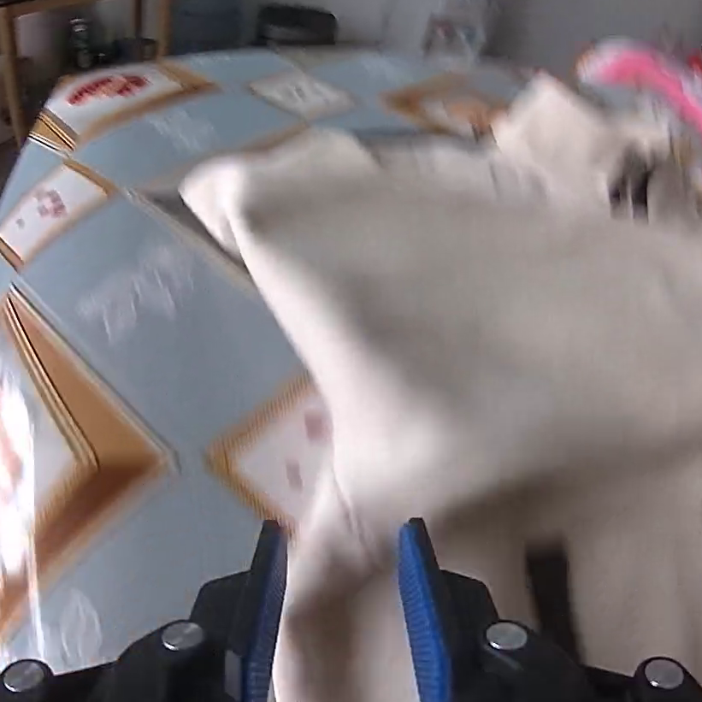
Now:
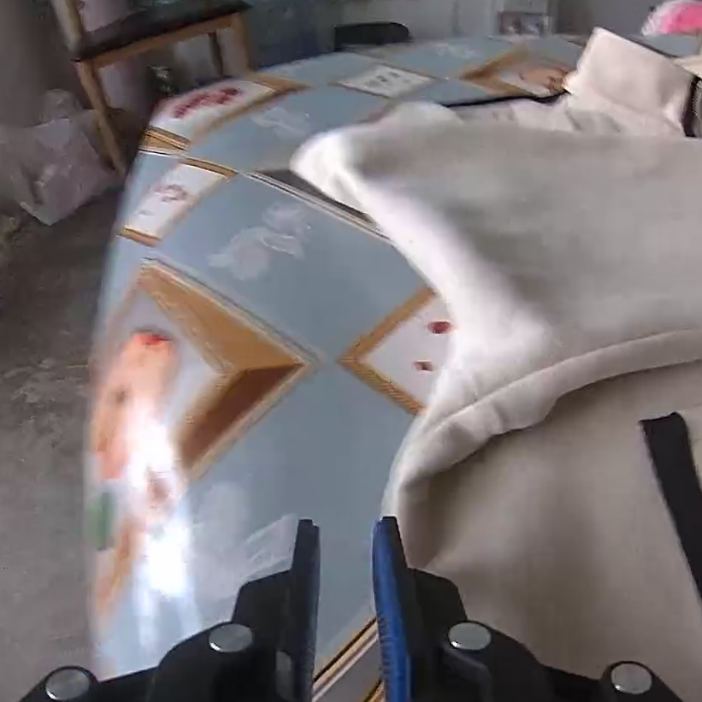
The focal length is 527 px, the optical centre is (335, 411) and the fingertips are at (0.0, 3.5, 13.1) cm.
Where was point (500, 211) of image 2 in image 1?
[398, 287]
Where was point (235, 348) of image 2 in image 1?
[94, 429]
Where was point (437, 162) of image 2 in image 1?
[339, 215]
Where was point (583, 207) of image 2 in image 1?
[490, 287]
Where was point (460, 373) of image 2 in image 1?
[339, 488]
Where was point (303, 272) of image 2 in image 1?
[176, 337]
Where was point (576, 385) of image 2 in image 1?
[460, 508]
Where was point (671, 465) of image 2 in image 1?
[548, 602]
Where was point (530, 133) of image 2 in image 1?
[447, 192]
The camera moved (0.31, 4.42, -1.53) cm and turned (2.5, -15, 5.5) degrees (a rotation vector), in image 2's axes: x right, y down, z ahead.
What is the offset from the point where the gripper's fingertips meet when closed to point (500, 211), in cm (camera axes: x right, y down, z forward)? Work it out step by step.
Match in image 1: (398, 287)
Lens distortion: too large to triangulate
Depth by eye ≈ 21.1 cm
Right of the camera ≈ 7.3 cm
Down from the camera ≈ -8.8 cm
Offset = (right, down, depth) - fingertips = (7.3, -8.8, 21.1) - (0.0, 3.5, 13.1) = (7.3, -12.3, 8.0) cm
Between the fingers? no
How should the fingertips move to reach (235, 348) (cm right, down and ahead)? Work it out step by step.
Match in image 1: (94, 429)
Lens distortion: large, but it has little effect on this depth
Corrected for the turn = (94, 429) rotated by (-2.5, 15, -5.5) degrees = (249, 465)
Shift in y = 465 - 348 = 117 px
Pixels from centre = 465 - 411 = 54 px
Depth = (focal length * move down - pixels from centre * move ahead) / shift = (527 * 4.42 - 54 * (-1.53)) / 117 = (2329.34 - (-82.62)) / 117 = 2411.96 / 117 = 20.6 cm
Right of the camera = (x - centre x) * depth / focal length = (235 - 335) * 20.6 / 527 = -3.9 cm
Down from the camera = (y - centre y) * depth / focal length = (348 - 411) * 20.6 / 527 = -2.5 cm
Offset = (right, down, depth) - fingertips = (-3.9, -2.5, 20.6) - (0.0, 3.5, 13.1) = (-3.9, -6.0, 7.5) cm
Between the fingers? no
